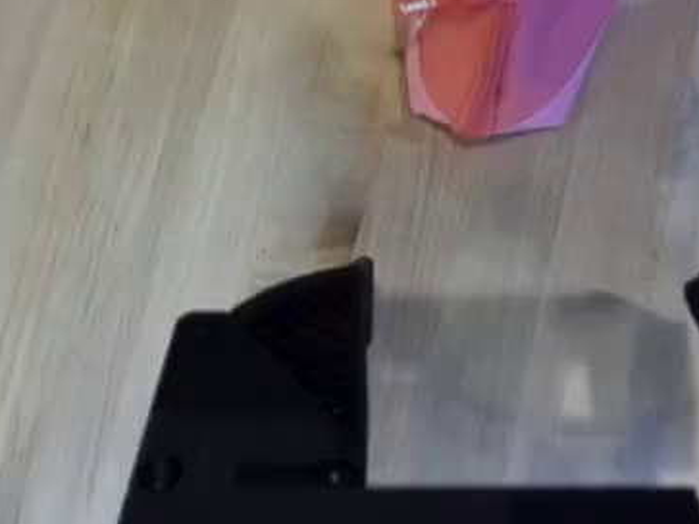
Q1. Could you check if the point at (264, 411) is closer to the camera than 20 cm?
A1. Yes

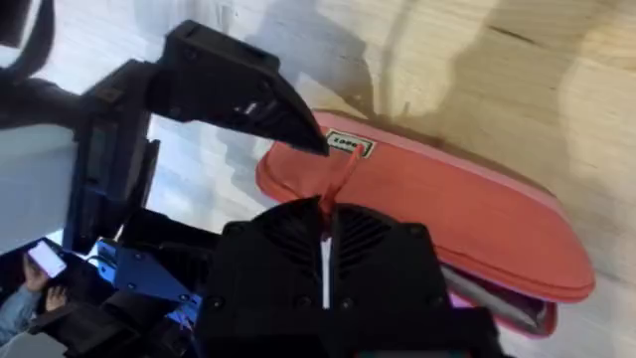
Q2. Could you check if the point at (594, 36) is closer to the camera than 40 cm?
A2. Yes

